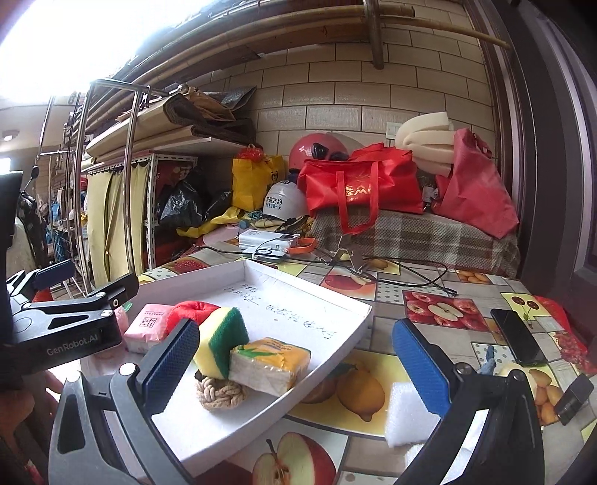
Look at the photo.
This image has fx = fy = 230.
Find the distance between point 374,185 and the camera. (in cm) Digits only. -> 62.2
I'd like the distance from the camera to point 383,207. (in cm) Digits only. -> 65.9
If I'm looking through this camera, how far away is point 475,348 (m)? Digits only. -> 0.229
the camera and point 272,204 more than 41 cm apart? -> yep
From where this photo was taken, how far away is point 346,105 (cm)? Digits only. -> 91.1
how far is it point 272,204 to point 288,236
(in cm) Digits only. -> 32.1
